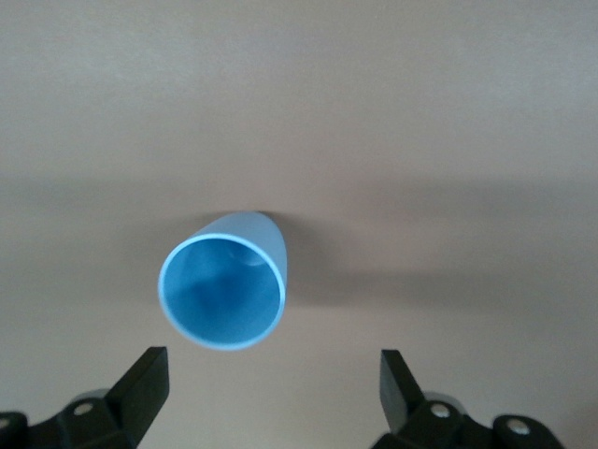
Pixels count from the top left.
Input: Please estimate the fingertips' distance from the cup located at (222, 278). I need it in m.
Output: Something like 0.147 metres.
